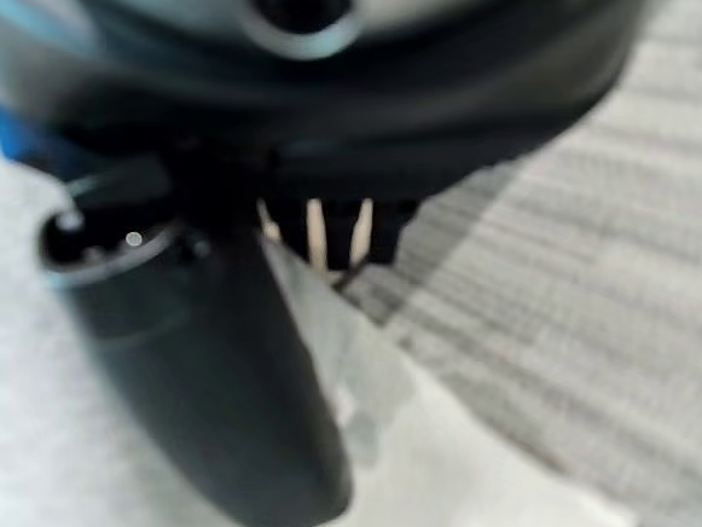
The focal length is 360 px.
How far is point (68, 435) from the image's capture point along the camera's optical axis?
0.266 ft

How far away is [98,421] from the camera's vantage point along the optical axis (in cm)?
8.3

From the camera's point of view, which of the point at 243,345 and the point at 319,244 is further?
the point at 319,244

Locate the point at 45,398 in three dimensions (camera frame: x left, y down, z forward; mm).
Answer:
(72, 32, 81)

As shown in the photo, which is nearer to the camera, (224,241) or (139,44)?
(139,44)

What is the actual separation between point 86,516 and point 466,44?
0.379 feet

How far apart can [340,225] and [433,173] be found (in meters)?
0.054

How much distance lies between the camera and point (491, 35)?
43mm

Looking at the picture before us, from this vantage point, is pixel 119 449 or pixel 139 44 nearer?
pixel 139 44

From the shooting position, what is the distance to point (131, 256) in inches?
2.13

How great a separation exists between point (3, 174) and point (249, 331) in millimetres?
75

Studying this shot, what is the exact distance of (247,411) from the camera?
0.066 meters

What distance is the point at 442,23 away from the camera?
4.2 cm

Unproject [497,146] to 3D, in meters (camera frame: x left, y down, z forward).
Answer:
(-0.023, -0.018, 0.059)

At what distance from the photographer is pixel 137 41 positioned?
0.132 feet

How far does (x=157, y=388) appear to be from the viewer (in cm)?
6.1
